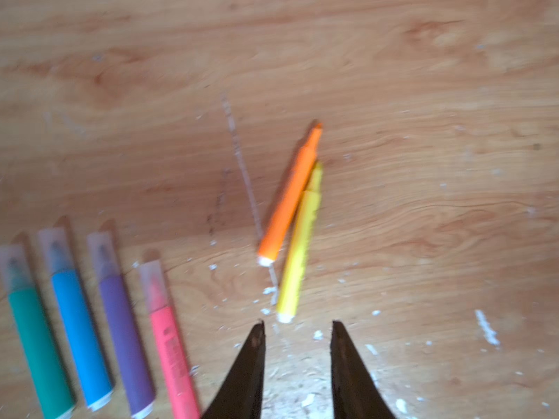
The lateral shift required before the jaws line up with the purple pen seen at [130, 354] is 12.2 cm to the left.
The blue pen seen at [81, 333] is located 18.5 cm from the end effector's fingertips.
Projected onto the approach axis, the distance from the fingertips to the yellow pen seen at [297, 256] comes to 8.8 cm.
If you compare the orange pen seen at [283, 214] and the pink pen seen at [165, 328], the one nearest the gripper jaws is the orange pen.
Depth-wise, along the approach, the purple pen seen at [130, 354] lies in front of the fingers by 5.0 cm.
